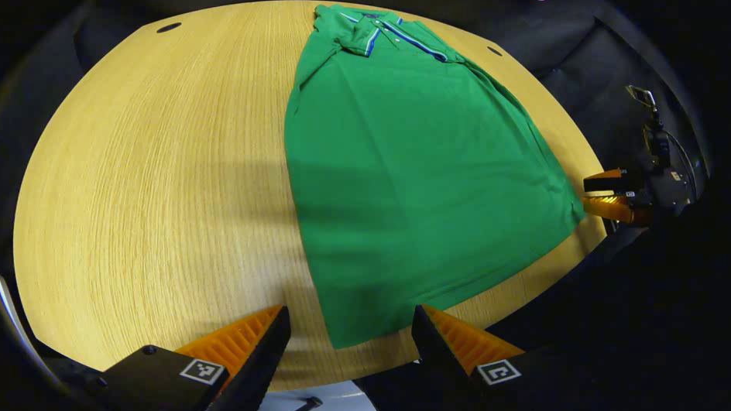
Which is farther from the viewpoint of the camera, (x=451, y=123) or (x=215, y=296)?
(x=451, y=123)

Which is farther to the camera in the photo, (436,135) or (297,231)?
(436,135)

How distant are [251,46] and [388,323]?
340 mm

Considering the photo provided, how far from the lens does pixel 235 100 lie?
6.70 inches

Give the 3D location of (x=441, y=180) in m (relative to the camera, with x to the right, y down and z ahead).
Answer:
(0.061, -0.023, 0.192)

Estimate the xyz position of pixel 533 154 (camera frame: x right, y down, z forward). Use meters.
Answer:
(0.218, -0.077, 0.261)

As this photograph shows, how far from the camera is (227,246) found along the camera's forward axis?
0.12 meters

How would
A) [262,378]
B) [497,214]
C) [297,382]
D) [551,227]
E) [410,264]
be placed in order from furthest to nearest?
[551,227] > [497,214] > [410,264] > [297,382] > [262,378]

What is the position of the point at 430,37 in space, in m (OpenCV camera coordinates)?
(0.123, -0.349, 0.341)

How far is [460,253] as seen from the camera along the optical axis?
0.556 ft

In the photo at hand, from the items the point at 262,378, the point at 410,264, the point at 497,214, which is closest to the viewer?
the point at 262,378

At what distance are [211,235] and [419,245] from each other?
5.23 inches

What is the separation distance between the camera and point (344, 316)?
5.08 inches

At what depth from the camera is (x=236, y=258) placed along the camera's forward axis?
0.12 metres

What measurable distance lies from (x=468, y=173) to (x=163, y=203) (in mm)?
240

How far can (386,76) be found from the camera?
24.0 centimetres

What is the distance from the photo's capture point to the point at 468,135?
23.2 cm

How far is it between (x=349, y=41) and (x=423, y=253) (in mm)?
287

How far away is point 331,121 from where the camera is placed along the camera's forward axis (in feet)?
0.62

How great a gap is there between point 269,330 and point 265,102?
0.615 feet

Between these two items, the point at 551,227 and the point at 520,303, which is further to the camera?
the point at 551,227

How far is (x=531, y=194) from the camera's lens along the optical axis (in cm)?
22.5

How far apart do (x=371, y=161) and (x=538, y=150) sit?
25.4 cm
